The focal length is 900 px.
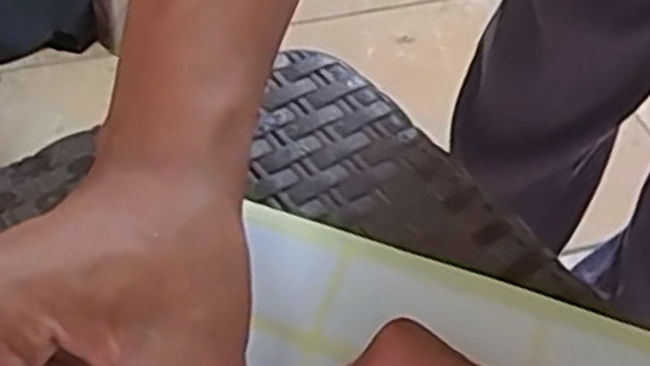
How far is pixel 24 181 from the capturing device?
1.017 ft

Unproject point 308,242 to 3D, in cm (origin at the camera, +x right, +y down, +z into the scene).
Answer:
(-0.6, 2.1, 30.6)

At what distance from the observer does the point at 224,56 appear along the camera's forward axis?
0.881ft

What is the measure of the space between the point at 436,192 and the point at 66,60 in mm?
794

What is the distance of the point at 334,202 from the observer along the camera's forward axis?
32.4 centimetres

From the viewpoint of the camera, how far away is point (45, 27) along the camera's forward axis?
1.060 metres

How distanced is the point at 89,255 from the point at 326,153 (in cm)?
14.0

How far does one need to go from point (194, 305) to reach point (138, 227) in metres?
0.025

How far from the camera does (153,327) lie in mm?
217

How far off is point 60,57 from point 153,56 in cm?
82.1

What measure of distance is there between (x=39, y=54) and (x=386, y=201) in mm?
814

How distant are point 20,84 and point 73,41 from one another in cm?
9.6

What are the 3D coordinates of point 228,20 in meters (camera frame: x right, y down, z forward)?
(-0.029, -0.049, 0.273)

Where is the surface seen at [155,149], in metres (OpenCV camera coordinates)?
(-0.048, -0.009, 0.252)

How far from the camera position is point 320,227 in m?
0.311

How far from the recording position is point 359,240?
0.307m

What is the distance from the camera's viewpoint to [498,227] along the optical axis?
0.322 meters

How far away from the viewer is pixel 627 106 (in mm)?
652
